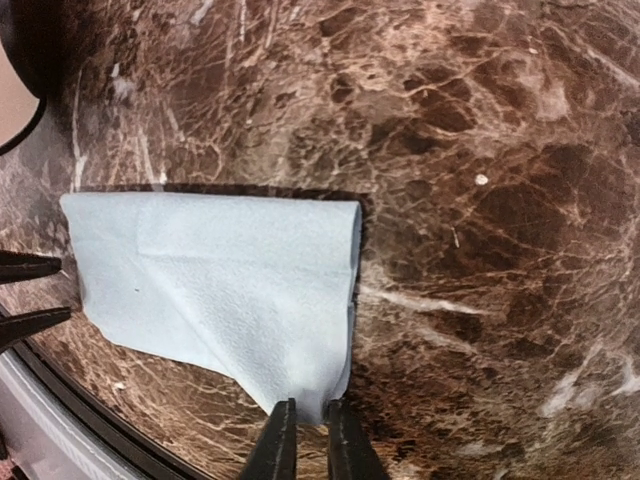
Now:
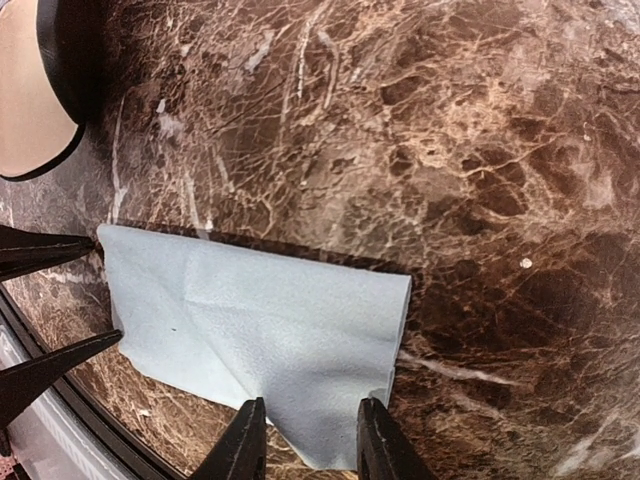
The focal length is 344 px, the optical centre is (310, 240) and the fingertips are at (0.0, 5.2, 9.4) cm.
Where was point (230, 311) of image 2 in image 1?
[181, 260]
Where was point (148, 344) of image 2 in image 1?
[114, 310]
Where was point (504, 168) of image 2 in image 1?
[448, 85]
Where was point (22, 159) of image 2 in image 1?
out of view
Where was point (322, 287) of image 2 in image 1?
[269, 221]
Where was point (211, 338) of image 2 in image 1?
[165, 290]
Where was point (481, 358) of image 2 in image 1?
[445, 286]
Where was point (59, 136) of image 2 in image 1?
[21, 116]
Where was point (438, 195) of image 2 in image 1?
[382, 117]
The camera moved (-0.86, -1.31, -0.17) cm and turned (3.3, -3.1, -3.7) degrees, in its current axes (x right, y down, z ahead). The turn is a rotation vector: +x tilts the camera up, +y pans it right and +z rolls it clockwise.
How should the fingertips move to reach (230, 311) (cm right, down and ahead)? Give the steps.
Match in image 1: (181, 260)
Lens distortion: small
With the camera's turn undone = (181, 260) rotated by (-3.3, 3.1, 3.7) degrees = (200, 272)
Disparity in y = 272 − 311 = -39 px
Pixels from centre = 272 − 240 = 32 px
Depth = (focal length × move down − pixels from centre × move ahead) ÷ disparity = (344 × (-1.31) − 32 × (-0.17)) ÷ (-39) = (-450.64 − (-5.44)) ÷ (-39) = -445.2 ÷ (-39) = 11.4 cm
Right of the camera = (x − centre x) × depth ÷ focal length = (230 − 310) × 11.4 ÷ 344 = -2.7 cm
Down from the camera = (y − centre y) × depth ÷ focal length = (311 − 240) × 11.4 ÷ 344 = 2.4 cm
From the fingertips = (right, down, depth) − fingertips = (-2.7, 2.4, 11.4) − (0.0, 5.2, 9.4) = (-2.7, -2.8, 2.0) cm
Would the fingertips close on that exact spot? no
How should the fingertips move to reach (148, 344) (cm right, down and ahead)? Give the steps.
Match in image 1: (114, 310)
Lens distortion: too large to triangulate
Depth by eye ≈ 13.5 cm
Right of the camera ≈ -7.1 cm
Down from the camera ≈ 4.6 cm
From the fingertips = (right, down, depth) − fingertips = (-7.1, 4.6, 13.5) − (0.0, 5.2, 9.4) = (-7.1, -0.6, 4.1) cm
Would the fingertips close on that exact spot? no
